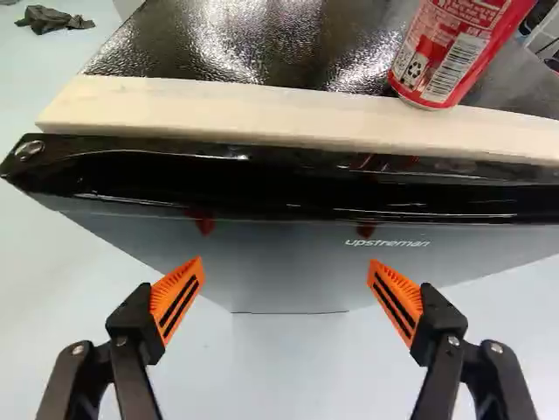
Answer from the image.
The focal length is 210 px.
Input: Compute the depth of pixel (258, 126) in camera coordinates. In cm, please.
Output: Estimated at 12.9 centimetres.
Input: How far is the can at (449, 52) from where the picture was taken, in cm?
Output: Maybe 12.5 centimetres.
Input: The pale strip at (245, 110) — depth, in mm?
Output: Roughly 136 millimetres.
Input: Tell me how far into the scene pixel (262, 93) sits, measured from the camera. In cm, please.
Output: Estimated at 14.7 centimetres.
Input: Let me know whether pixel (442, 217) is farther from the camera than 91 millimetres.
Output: Yes.
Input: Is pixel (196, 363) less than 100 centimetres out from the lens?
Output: Yes.
